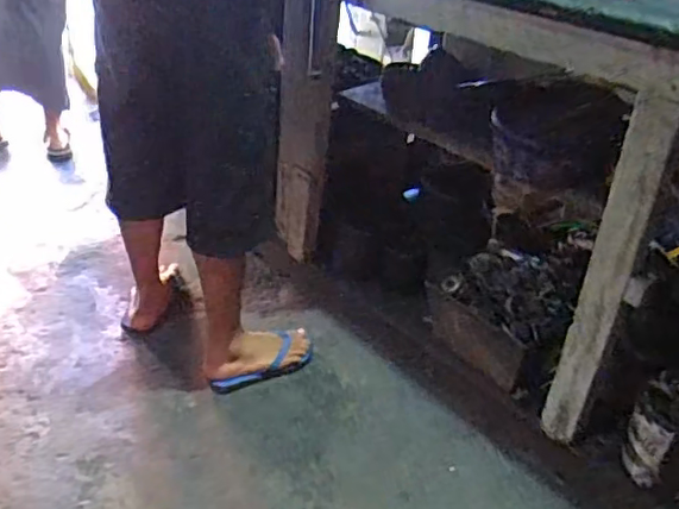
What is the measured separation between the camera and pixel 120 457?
1264 mm

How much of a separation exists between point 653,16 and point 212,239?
0.839 meters

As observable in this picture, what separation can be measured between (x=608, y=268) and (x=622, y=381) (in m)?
0.212

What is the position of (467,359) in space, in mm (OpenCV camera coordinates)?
(256, 207, 1377)

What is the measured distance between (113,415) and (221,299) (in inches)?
11.96

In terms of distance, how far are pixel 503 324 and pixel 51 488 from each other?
33.62 inches

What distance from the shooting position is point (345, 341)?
1.588 m

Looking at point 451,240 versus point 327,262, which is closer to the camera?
point 451,240

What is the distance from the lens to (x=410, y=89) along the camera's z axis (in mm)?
1582

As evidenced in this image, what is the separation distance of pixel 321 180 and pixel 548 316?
620mm

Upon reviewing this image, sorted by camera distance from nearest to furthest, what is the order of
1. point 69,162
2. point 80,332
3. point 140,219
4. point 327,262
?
1. point 140,219
2. point 80,332
3. point 327,262
4. point 69,162

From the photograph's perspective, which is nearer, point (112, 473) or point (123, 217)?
point (112, 473)

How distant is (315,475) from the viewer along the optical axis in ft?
4.074

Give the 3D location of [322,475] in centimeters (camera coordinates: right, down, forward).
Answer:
(-3.0, 39.0, 124.6)

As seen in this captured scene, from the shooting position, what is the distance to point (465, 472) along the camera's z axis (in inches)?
51.10

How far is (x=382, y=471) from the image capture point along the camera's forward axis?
1.273m

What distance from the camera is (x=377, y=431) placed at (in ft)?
4.514

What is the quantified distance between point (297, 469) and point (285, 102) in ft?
2.676

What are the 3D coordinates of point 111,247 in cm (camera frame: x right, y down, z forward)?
(-61.0, -2.0, 182.0)

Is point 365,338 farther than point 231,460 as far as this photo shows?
Yes

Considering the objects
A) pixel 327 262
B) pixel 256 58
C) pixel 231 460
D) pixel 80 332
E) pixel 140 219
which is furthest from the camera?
pixel 327 262

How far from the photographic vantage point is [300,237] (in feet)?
5.522

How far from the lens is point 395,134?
62.66 inches
